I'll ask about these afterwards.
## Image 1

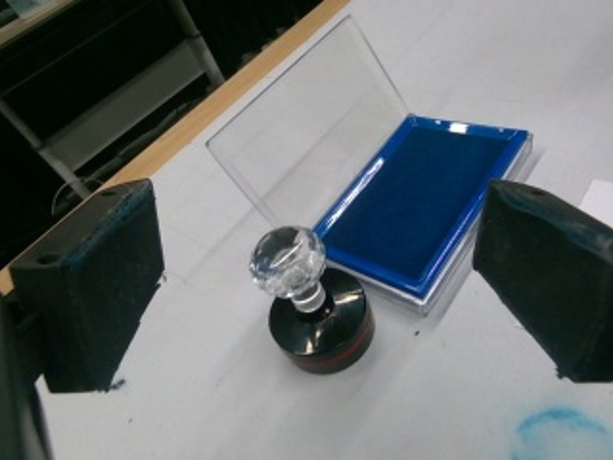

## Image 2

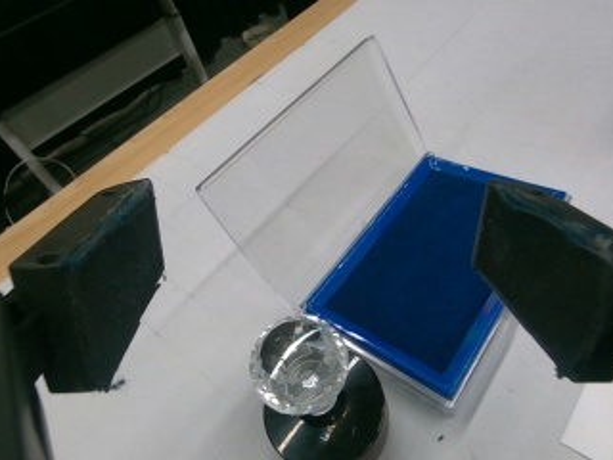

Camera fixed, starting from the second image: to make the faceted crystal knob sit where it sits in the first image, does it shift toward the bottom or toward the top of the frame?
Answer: toward the top
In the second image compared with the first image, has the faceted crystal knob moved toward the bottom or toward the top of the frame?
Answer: toward the bottom
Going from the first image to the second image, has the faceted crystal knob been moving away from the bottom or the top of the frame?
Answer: the top
